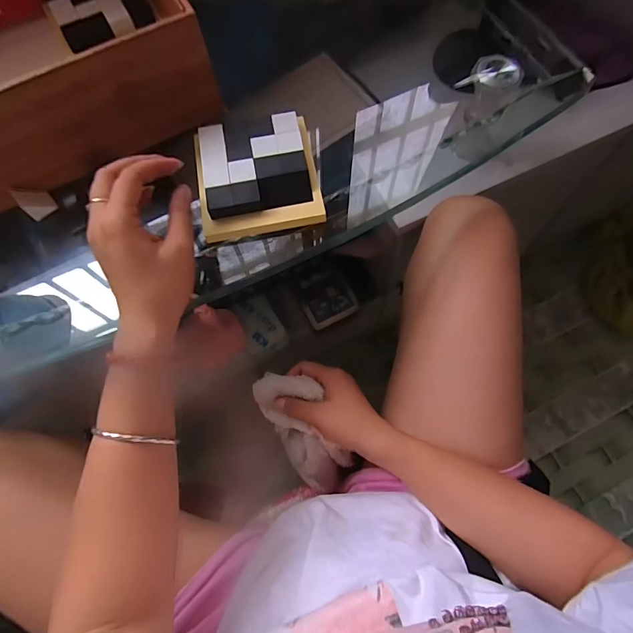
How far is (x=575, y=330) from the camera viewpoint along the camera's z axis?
976mm

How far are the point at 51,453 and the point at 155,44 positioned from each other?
16.08 inches

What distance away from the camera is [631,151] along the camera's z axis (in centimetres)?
100.3

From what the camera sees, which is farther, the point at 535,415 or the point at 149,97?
the point at 535,415

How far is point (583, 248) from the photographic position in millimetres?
1089

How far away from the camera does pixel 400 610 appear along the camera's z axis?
0.299 metres

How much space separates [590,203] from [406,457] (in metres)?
1.051

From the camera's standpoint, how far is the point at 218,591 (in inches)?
15.45

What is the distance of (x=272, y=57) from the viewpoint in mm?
535

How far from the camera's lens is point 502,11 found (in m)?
0.501

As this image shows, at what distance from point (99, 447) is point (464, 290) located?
354 millimetres

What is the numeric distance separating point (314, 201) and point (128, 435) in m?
0.241

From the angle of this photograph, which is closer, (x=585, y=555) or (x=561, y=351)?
(x=585, y=555)

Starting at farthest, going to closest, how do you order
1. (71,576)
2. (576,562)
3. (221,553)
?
(221,553)
(576,562)
(71,576)

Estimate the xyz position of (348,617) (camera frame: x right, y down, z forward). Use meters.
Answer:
(0.023, 0.221, 0.297)

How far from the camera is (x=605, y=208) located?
110.0 cm

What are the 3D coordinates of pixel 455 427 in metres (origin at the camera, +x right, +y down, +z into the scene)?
(0.139, 0.111, 0.405)

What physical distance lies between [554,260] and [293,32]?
0.876 meters

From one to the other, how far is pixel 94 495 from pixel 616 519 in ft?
3.258

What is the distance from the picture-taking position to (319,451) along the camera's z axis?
446 mm

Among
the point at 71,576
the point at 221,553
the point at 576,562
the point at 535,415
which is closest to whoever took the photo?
the point at 71,576

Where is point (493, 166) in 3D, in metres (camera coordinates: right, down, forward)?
(0.231, -0.195, 0.528)

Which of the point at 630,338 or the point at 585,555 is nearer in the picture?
the point at 585,555
